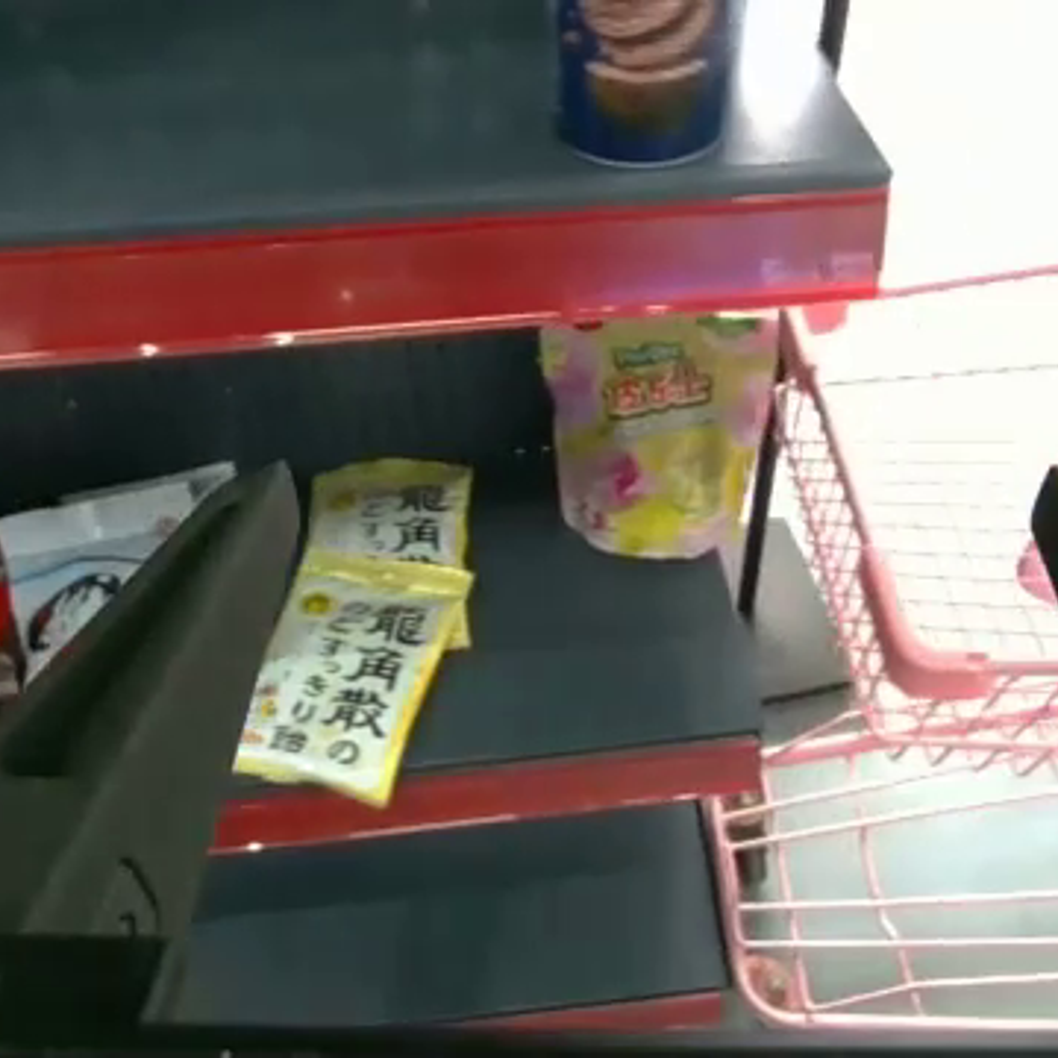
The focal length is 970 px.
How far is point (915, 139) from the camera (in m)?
2.222
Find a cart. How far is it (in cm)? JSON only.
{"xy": [944, 671], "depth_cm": 46.5}
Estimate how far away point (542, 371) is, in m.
0.788
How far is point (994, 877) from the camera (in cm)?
104.2
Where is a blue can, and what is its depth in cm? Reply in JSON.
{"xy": [645, 72], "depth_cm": 33.1}
